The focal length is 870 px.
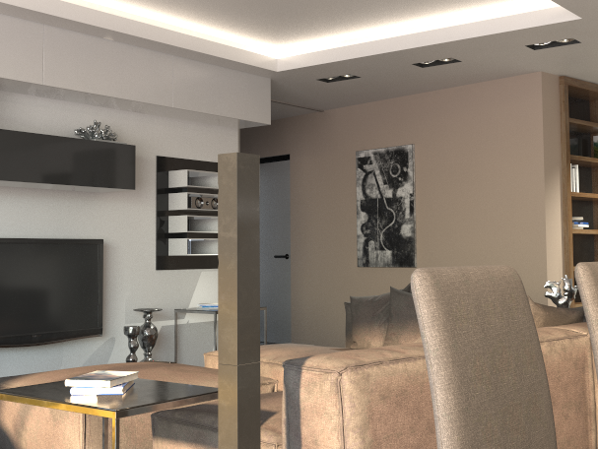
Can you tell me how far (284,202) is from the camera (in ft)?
31.6

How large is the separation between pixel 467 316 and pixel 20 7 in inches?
180

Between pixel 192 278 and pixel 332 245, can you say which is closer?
pixel 192 278

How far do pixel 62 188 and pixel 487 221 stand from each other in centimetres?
363

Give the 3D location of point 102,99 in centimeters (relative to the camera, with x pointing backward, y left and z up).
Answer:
(-618, 140, 89)

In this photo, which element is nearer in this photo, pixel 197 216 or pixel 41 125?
pixel 41 125

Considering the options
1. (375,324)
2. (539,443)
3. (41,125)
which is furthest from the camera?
(41,125)

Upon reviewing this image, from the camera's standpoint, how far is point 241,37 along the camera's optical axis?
6769 millimetres

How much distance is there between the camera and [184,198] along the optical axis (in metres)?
6.84

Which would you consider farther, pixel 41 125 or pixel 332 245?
pixel 332 245

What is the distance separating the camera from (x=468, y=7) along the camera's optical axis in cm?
594

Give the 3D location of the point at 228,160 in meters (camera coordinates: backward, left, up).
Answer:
(-2.40, 0.20, 0.18)

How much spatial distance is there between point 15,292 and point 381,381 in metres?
3.72

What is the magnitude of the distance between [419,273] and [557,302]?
4.08 meters

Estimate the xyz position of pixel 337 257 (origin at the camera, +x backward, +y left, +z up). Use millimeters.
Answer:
(-8938, -396, -338)

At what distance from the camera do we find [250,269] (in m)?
2.41

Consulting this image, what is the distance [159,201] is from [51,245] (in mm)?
1147

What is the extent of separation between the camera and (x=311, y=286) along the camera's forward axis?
922cm

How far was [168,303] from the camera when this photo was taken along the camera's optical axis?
6.95 m

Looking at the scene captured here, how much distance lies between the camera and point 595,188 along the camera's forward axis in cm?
812

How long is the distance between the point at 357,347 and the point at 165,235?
2.38 metres

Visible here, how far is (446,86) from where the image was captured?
7802 mm

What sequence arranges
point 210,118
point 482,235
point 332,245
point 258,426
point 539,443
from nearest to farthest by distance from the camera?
1. point 539,443
2. point 258,426
3. point 210,118
4. point 482,235
5. point 332,245
